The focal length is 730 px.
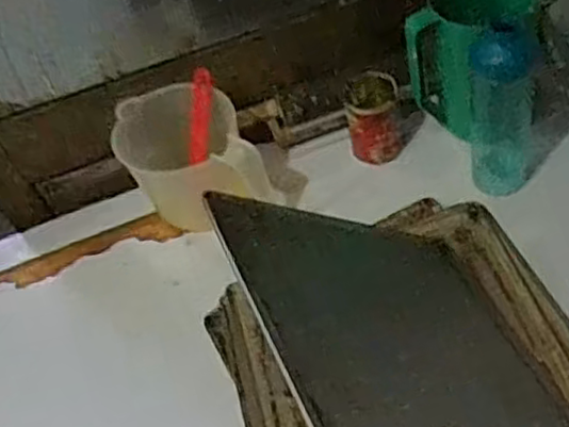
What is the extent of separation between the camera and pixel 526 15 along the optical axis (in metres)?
0.839

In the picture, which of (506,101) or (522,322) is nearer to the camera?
(522,322)

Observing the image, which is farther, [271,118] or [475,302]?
[271,118]

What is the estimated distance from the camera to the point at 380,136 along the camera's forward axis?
3.092 feet

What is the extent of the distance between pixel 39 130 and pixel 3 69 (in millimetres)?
90

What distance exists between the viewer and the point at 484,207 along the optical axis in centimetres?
89.1

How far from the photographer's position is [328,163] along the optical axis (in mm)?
991

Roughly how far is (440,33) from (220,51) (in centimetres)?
30.0

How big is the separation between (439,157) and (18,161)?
0.553m

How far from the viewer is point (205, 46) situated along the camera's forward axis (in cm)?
98.5

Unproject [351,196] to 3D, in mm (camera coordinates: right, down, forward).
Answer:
(88, -22, 950)

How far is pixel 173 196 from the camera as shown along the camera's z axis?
36.67 inches

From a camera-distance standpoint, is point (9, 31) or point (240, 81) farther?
point (240, 81)

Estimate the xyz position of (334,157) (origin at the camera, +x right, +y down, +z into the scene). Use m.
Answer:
(0.069, -0.077, 0.996)

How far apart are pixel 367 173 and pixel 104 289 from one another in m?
0.368

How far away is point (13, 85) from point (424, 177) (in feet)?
1.724

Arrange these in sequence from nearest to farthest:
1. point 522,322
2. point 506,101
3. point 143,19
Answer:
point 522,322 → point 506,101 → point 143,19

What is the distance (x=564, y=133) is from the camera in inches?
35.55

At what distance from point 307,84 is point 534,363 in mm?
484

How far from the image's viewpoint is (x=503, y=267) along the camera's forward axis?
2.644ft

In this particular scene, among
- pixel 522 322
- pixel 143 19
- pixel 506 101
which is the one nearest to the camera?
pixel 522 322

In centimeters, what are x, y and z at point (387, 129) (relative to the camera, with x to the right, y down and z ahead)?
(13.4, -10.9, 94.0)

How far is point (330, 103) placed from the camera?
0.994m
